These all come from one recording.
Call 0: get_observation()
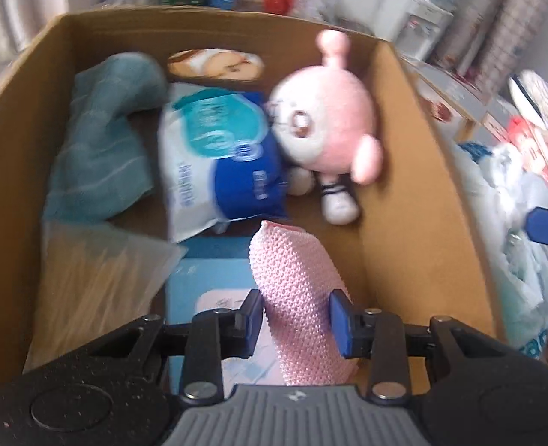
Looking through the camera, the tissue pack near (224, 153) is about 22.4 centimetres away.
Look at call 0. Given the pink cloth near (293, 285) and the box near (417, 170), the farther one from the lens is the box.
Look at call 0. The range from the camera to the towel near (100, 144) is 21.5 centimetres.
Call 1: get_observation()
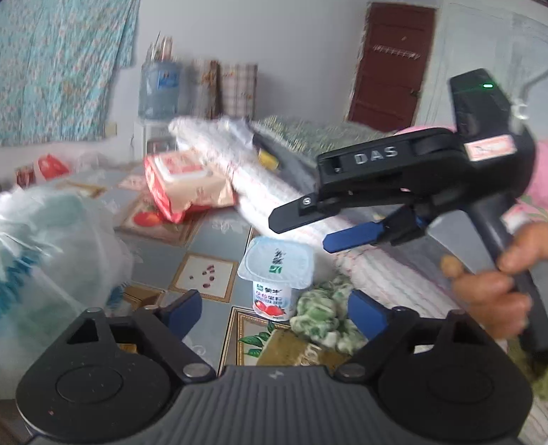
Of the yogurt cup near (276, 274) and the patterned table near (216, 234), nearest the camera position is the yogurt cup.
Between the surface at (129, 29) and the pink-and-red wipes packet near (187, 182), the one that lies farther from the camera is the surface at (129, 29).
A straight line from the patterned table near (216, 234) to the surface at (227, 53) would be 171.2 centimetres long.
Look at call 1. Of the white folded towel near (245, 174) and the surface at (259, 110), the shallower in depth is the white folded towel near (245, 174).
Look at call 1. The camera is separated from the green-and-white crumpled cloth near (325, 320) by 20.7 centimetres.
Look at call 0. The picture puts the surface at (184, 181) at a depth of 21.2 centimetres.
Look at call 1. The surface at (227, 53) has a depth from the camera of 154.9 centimetres.
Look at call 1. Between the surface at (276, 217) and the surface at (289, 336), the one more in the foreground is the surface at (276, 217).
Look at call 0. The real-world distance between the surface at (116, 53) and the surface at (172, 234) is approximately 17.1 centimetres.
